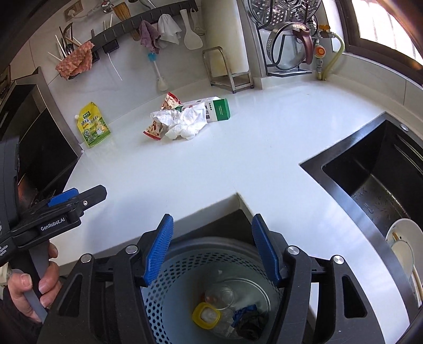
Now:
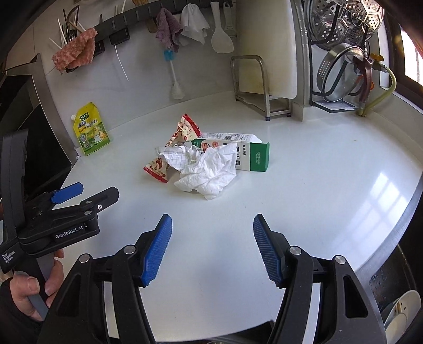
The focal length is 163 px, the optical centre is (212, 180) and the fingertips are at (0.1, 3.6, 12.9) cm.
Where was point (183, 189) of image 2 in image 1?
[171, 137]
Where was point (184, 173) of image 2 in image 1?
[171, 126]
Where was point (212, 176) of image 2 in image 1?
[190, 123]
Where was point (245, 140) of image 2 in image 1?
[209, 100]
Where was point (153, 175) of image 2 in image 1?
[150, 136]
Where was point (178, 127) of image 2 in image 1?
[165, 100]
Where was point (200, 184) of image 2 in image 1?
[182, 129]
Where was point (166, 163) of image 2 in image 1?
[158, 123]
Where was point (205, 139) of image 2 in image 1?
[184, 105]
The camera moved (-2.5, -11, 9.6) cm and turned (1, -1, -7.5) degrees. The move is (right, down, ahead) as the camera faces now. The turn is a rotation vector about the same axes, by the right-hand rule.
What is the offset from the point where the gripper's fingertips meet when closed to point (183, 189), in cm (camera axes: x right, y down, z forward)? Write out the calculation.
Match in image 1: (171, 137)
Lens distortion: too large to triangulate
Depth ≈ 23.8 cm
Right of the camera = (x − centre x) × depth / focal length = (183 − 212) × 23.8 / 163 = -4.2 cm
Down from the camera = (y − centre y) × depth / focal length = (189 − 180) × 23.8 / 163 = 1.3 cm
Offset = (right, down, depth) − fingertips = (-4.2, 1.3, 23.8) − (0.1, 3.6, 12.9) = (-4.3, -2.3, 10.9) cm
Between the fingers? no
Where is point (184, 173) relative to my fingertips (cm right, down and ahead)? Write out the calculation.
Match in image 1: (171, 126)
Lens distortion: too large to triangulate
Depth ≈ 23.1 cm
Right of the camera = (x − centre x) × depth / focal length = (184 − 212) × 23.1 / 163 = -4.0 cm
Down from the camera = (y − centre y) × depth / focal length = (173 − 180) × 23.1 / 163 = -1.0 cm
Offset = (right, down, depth) − fingertips = (-4.0, -1.0, 23.1) − (0.1, 3.6, 12.9) = (-4.1, -4.6, 10.2) cm
Between the fingers? no
